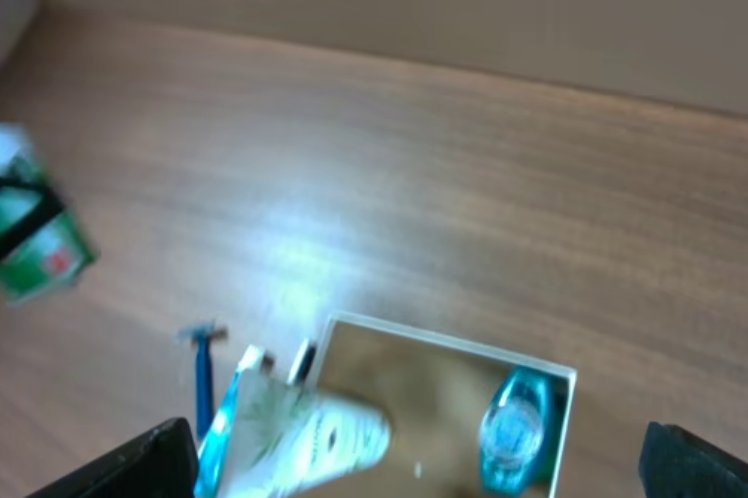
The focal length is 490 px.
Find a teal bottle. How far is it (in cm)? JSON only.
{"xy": [516, 440], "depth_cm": 24.4}
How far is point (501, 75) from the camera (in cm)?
52.0
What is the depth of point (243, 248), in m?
0.53
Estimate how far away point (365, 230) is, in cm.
50.2
